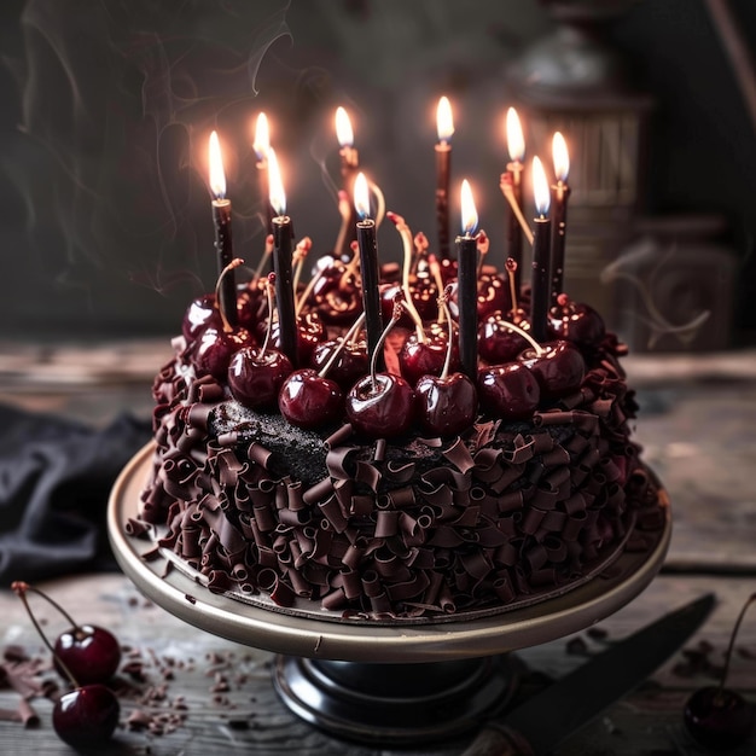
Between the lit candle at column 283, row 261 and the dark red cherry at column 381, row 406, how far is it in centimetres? 6.5 cm
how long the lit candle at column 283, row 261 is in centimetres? 8.1 cm
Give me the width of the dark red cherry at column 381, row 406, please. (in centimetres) 2.4 cm
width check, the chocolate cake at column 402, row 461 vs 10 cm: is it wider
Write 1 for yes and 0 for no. 1
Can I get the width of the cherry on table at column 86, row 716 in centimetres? 2.4 cm
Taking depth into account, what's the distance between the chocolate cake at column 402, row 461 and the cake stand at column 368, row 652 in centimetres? 6.9 cm
